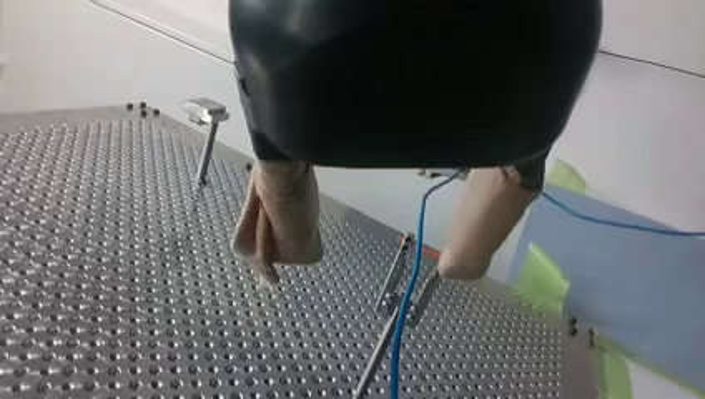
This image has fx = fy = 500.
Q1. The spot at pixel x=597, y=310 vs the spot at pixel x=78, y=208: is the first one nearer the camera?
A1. nope

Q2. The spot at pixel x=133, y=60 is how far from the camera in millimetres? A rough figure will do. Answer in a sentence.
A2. The spot at pixel x=133, y=60 is at a depth of 1413 millimeters.

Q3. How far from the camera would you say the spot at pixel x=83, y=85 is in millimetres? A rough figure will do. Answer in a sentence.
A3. The camera is separated from the spot at pixel x=83, y=85 by 1508 millimeters.

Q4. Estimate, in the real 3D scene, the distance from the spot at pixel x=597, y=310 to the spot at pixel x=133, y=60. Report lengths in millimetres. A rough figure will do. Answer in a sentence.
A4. The 3D distance between the spot at pixel x=597, y=310 and the spot at pixel x=133, y=60 comes to 1312 millimeters.

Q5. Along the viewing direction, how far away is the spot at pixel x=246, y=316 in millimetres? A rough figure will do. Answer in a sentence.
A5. The distance from the camera to the spot at pixel x=246, y=316 is 468 millimeters.

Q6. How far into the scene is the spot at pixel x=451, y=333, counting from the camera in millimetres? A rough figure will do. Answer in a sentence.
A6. The photo places the spot at pixel x=451, y=333 at a depth of 561 millimeters.

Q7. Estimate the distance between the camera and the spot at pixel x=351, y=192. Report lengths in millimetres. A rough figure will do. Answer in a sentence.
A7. The spot at pixel x=351, y=192 is at a depth of 1243 millimeters.

